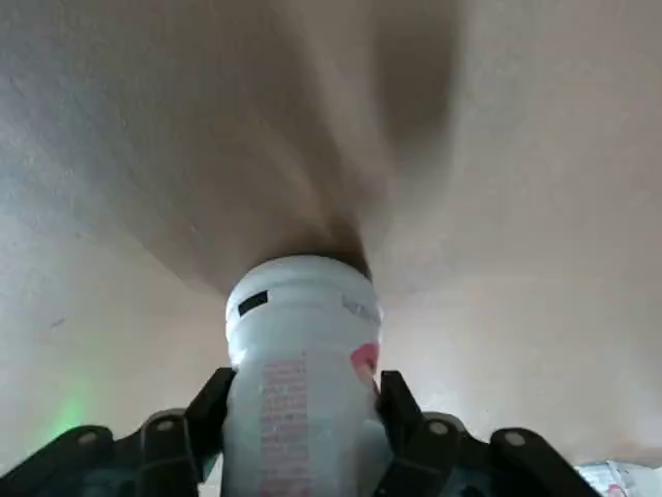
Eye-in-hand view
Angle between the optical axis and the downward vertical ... 53°
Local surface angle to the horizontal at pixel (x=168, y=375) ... 0°
